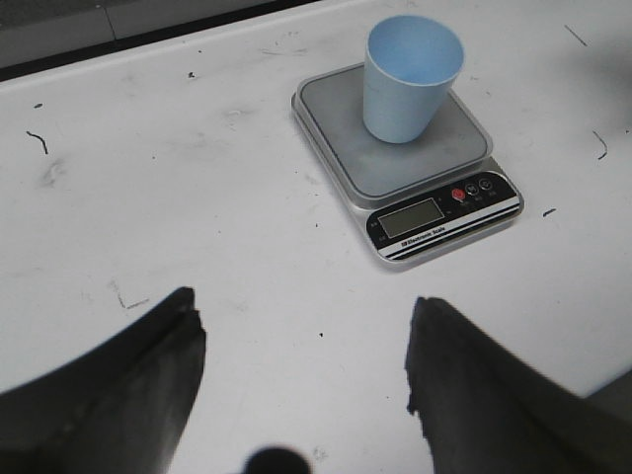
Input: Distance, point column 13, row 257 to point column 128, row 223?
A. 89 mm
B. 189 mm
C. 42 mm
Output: A
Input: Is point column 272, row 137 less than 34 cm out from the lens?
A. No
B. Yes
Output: A
